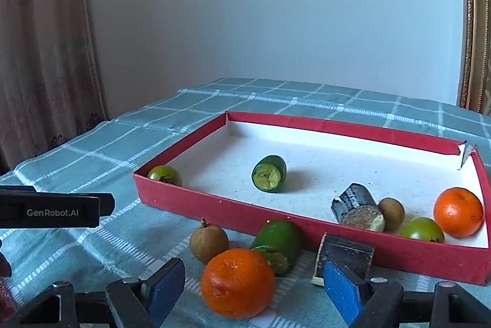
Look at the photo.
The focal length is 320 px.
farther one between the orange at (237, 283) and the green fruit at (422, 228)	the green fruit
point-to-point distance the orange at (237, 283)–the red box at (464, 264)	6 in
